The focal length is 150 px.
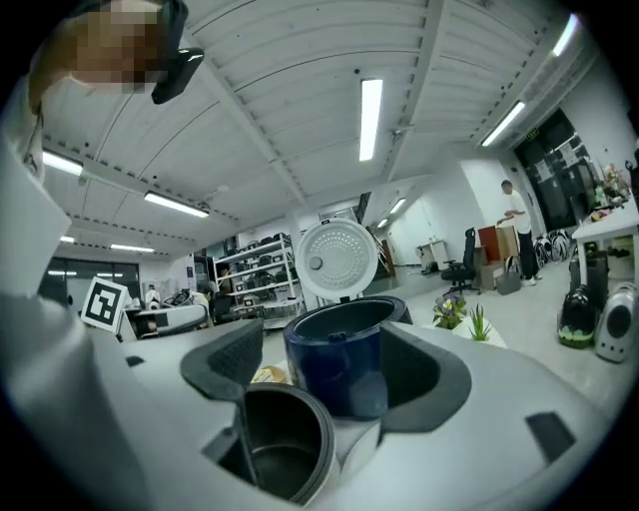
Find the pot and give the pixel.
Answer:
(286,440)

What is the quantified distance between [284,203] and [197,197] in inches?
72.86

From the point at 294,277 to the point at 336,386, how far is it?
10.041 feet

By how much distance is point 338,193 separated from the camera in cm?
328.3

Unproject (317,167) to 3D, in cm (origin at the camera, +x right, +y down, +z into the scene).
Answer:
(-4.9, -147.1, 247.2)

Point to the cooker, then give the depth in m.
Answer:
(343,359), 0.181 m

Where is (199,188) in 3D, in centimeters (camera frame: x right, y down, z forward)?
(-205.6, -105.8, 205.7)

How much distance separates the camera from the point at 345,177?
2.958 m

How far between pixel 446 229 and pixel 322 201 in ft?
9.871

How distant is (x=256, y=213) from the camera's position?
11.560ft

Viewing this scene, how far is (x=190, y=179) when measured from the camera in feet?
5.871

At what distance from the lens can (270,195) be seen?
2.948m

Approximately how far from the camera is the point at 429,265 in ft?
10.885

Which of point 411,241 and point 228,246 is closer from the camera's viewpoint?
point 411,241

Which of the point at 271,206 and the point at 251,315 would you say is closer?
the point at 251,315

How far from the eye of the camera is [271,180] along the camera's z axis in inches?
98.45

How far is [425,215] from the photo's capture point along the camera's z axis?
141.86 inches

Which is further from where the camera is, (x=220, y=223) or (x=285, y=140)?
(x=220, y=223)

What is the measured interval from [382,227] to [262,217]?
165.62 inches
